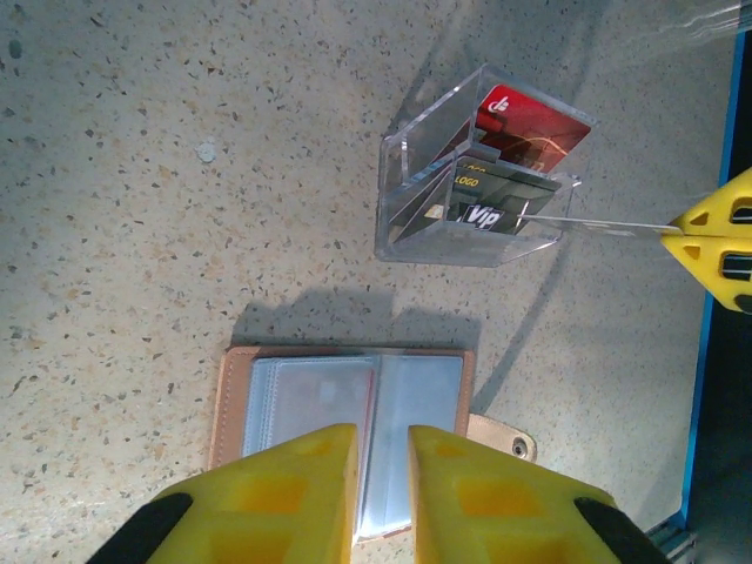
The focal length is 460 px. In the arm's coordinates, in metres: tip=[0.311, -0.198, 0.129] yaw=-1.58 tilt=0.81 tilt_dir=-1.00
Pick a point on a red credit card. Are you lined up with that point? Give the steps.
Red credit card: pixel (534, 135)
Going straight down, the gripper lands at: (188, 352)
Error right in the picture ≈ 0.156 m
Error up in the picture ≈ 0.100 m
Picture right, in the arm's axes = (cos(yaw), sin(yaw)) = (cos(-1.58), sin(-1.58)) = (-0.009, -1.000)
Picture up, in the arm's axes = (-sin(yaw), cos(yaw)) = (1.000, -0.009)
Move = error right · picture right + error up · picture up = 0.156 · (-0.009, -1.000) + 0.100 · (1.000, -0.009) = (0.099, -0.157) m
New position = tip + move = (0.311, -0.198) + (0.099, -0.157) = (0.410, -0.355) m
Distance to move = √(0.099² + (-0.157)²) = 0.186 m
Lined up (within 0.02 m)? 0.186 ≥ 0.02, so no
